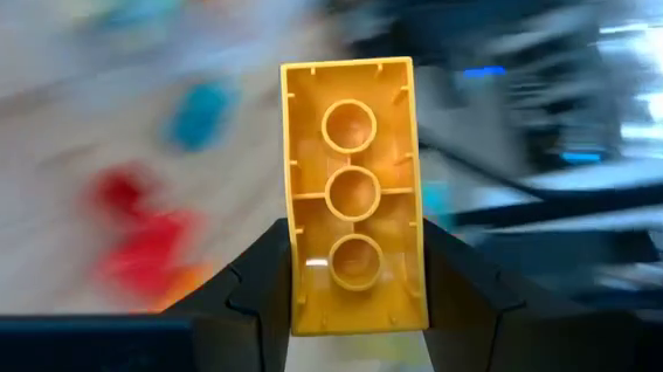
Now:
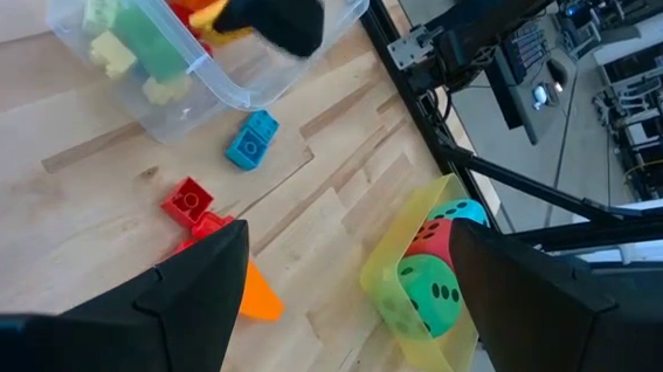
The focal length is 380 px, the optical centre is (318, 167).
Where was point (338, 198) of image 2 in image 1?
hidden
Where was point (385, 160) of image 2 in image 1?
hidden
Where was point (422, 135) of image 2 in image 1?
hidden
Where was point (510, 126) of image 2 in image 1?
[448, 103]
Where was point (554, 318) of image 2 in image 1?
on the gripper
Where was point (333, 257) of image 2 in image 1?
hidden
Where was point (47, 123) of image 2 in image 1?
out of view
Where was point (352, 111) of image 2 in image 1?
hidden
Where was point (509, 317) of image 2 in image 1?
on the gripper
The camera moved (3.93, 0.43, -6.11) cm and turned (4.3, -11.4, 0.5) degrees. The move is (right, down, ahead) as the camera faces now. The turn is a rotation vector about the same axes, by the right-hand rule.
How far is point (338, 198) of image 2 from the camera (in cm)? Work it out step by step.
Same point in image 1: hidden, so can't triangulate
Estimated depth ~ 50.8 cm
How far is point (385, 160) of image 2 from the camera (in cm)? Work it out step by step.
Same point in image 1: hidden, so can't triangulate
Estimated depth ~ 60.6 cm
